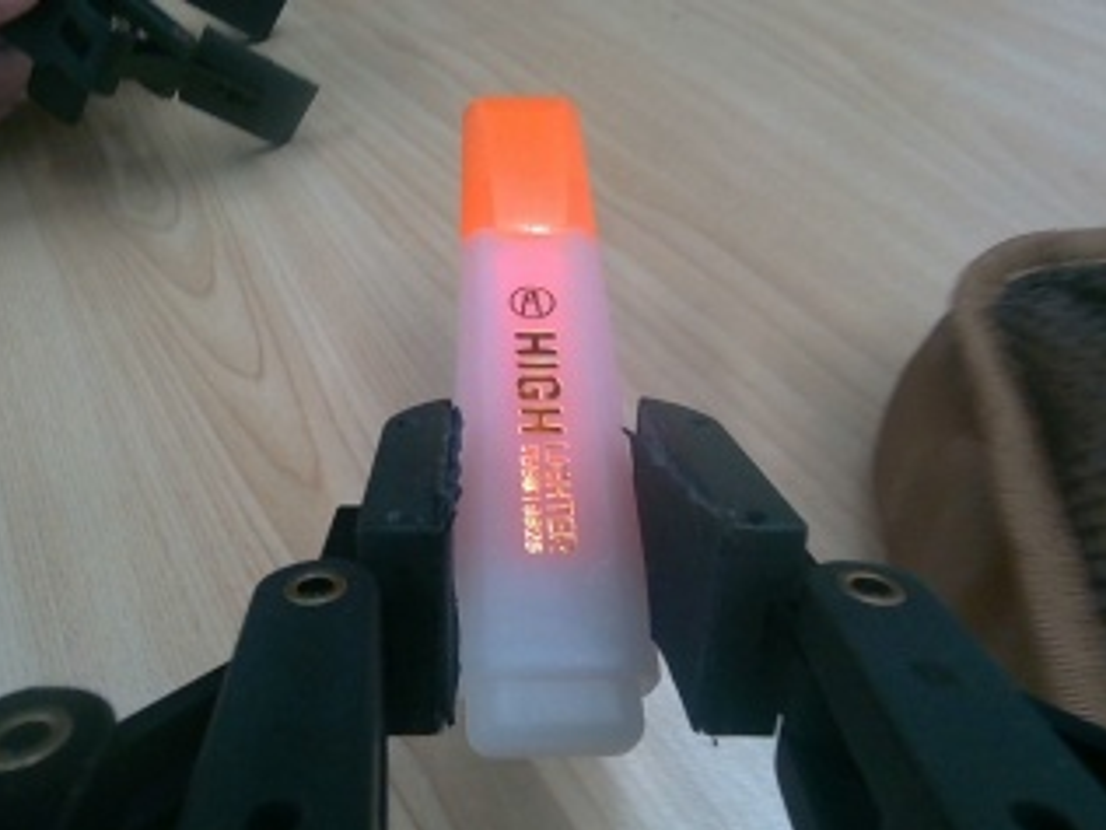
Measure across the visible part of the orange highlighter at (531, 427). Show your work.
True span ≈ 1.9 cm
Opposite edges: (462, 433), (619, 420)
Span in pixels = √((619 − 462)² + (433 − 420)²) = 158 px
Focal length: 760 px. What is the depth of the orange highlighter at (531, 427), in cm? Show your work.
Depth = focal length × true span / span in pixels = 760 × 1.9 / 158 = 9.1 cm
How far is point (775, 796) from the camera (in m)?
0.13
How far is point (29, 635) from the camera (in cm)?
16.2
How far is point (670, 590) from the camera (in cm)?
8.1
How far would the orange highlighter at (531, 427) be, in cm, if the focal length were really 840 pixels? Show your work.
Depth = focal length × true span / span in pixels = 840 × 1.9 / 158 = 10.1 cm
